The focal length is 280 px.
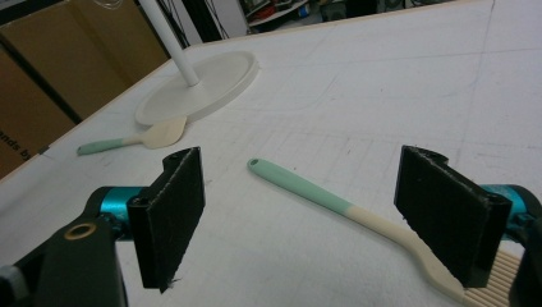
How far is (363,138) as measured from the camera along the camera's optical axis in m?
0.225

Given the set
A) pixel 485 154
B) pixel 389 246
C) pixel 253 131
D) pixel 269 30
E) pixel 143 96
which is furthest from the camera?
pixel 269 30

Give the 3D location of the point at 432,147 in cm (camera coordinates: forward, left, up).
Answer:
(19.3, -11.3, 0.4)

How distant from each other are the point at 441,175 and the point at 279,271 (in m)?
0.117

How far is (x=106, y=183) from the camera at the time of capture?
324mm

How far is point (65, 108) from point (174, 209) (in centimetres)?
201.1

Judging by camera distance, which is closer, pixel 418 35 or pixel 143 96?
pixel 418 35

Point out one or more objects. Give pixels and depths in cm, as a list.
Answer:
- mint-handled slotted spatula (332,200): 18.4 cm

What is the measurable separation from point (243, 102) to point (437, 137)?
22.5cm

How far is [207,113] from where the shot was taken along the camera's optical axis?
14.21 inches

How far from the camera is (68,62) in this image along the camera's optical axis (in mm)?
1631

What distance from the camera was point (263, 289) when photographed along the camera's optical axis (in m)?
0.161

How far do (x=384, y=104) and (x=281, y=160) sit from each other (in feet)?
0.345

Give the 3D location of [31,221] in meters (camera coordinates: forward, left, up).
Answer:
(0.320, 0.279, -0.080)

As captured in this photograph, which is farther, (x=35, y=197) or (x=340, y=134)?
(x=35, y=197)

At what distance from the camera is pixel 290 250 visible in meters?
0.173

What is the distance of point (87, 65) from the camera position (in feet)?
5.590

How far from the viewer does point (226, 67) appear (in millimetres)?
443
